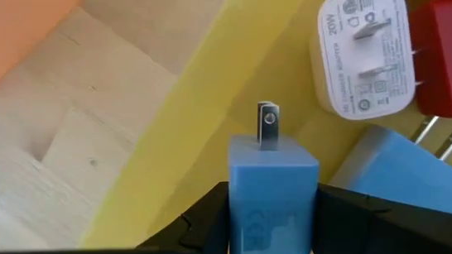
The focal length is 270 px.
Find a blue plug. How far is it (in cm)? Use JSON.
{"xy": [272, 165], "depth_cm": 7.9}
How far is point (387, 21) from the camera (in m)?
0.08
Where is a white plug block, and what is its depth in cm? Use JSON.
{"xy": [361, 42], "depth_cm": 8.6}
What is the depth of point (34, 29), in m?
0.15
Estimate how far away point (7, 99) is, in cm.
16.2
